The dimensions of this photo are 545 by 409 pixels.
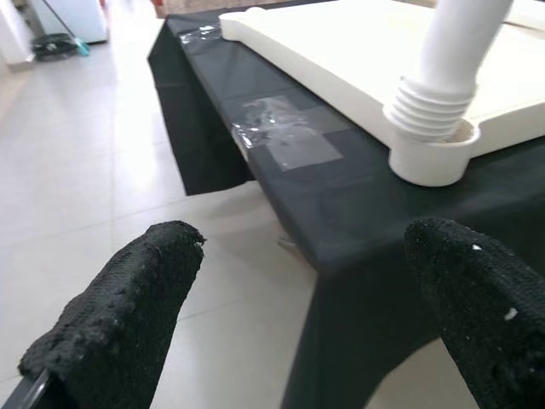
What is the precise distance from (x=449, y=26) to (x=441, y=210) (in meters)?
0.115

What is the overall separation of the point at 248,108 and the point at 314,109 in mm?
76

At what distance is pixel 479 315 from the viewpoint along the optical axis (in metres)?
0.070

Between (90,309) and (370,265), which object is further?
(370,265)

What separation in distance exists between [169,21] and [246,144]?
0.644 m

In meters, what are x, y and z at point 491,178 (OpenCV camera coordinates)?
(0.165, -0.020, 0.263)

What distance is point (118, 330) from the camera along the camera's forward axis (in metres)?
0.060

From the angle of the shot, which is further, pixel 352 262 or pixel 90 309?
pixel 352 262

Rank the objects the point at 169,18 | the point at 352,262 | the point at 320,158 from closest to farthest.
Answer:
the point at 352,262 → the point at 320,158 → the point at 169,18

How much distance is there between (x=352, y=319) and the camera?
22.8 cm

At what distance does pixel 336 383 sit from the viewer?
23.8 centimetres

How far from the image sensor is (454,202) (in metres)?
0.245

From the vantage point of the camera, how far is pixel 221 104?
1.359 ft

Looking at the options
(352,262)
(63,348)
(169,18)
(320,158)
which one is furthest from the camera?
(169,18)

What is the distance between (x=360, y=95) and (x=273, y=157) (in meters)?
0.108

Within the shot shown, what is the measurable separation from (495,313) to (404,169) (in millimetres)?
212

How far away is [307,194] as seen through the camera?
10.42 inches

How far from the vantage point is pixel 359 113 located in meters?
0.339

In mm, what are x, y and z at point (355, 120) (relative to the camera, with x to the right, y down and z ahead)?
(80, -85, 347)

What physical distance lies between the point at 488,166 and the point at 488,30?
11.9 centimetres

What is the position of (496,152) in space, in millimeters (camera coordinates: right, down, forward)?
(185, -44, 289)

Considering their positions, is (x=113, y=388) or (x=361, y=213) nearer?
(x=113, y=388)

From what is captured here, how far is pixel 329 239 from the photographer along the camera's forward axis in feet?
0.746
